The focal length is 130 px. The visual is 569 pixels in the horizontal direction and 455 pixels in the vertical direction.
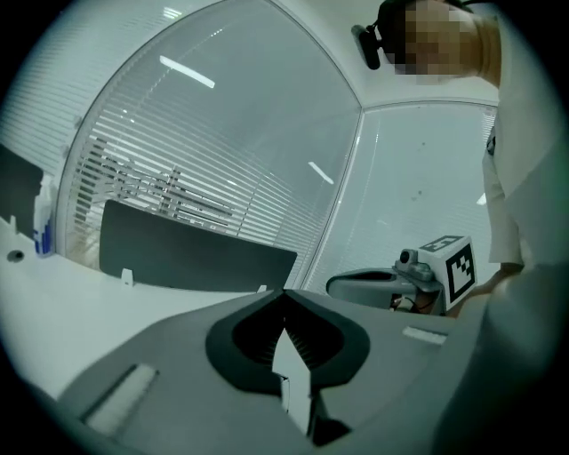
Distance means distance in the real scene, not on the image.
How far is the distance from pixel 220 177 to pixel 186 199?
0.14 metres

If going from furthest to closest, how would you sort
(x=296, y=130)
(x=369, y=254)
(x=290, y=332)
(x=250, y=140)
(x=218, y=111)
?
(x=369, y=254) → (x=296, y=130) → (x=250, y=140) → (x=218, y=111) → (x=290, y=332)

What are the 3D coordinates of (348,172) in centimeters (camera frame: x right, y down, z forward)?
(46.4, -38.7, 88.6)

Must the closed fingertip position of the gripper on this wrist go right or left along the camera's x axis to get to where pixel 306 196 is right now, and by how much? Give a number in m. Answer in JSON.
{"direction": "right", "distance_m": 0.106}

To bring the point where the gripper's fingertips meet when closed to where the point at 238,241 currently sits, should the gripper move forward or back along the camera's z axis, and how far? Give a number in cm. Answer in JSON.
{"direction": "forward", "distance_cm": 37.4}

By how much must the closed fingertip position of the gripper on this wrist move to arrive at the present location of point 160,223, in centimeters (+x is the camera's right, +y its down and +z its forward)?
(-37.2, -6.0, 19.9)

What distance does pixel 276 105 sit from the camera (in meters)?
0.47

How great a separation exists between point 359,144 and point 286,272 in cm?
106.4

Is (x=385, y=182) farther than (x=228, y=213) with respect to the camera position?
Yes

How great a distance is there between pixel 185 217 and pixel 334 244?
814mm

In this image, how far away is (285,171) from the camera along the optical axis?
23.25 inches

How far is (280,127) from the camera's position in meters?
0.51

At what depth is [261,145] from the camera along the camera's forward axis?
0.49 meters

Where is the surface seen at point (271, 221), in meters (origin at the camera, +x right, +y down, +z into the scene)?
(-0.062, -0.019, 0.614)

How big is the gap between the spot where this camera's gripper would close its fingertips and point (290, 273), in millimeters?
706

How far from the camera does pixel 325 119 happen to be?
661 millimetres

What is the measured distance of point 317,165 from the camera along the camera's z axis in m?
0.71

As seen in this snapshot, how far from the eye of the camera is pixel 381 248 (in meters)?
0.64

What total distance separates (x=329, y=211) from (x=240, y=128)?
709mm

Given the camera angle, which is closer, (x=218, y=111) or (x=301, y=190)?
(x=218, y=111)

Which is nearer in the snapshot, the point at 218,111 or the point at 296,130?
the point at 218,111

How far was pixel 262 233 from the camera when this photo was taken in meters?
0.60

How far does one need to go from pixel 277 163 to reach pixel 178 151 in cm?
38.3

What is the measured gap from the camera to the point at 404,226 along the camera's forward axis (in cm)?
57.3

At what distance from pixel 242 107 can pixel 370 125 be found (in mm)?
1019

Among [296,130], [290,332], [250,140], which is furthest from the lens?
[296,130]

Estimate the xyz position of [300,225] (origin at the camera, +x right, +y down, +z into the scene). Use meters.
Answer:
(0.082, -0.003, 0.736)
